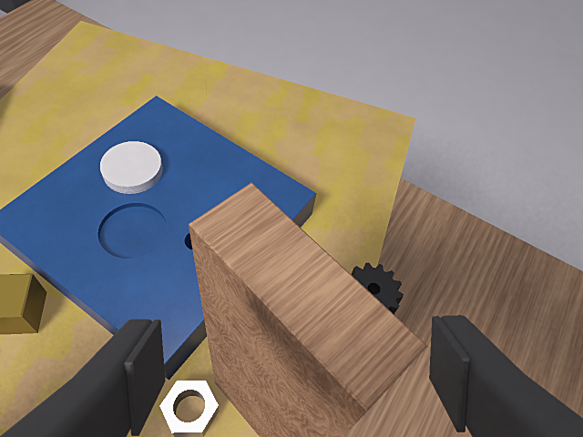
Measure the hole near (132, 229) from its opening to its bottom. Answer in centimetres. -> About 0.5 centimeters.
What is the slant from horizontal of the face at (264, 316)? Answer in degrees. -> About 90 deg.
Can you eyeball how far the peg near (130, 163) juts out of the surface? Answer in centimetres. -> About 0.9 centimeters.
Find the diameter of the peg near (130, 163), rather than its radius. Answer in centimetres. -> About 4.7 centimeters.
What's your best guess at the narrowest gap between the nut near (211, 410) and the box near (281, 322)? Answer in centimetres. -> About 0.6 centimeters.
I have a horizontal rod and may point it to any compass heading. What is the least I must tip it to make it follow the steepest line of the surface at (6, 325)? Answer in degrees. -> About 90 deg.
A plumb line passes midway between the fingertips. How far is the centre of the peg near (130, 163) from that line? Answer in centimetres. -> About 24.5 centimeters.
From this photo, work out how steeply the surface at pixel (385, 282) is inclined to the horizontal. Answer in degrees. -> About 0 deg.
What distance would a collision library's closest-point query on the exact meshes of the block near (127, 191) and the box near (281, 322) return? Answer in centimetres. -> About 2.7 centimeters.
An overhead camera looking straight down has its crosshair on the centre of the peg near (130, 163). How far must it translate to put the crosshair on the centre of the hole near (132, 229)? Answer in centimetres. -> About 5.8 centimeters.
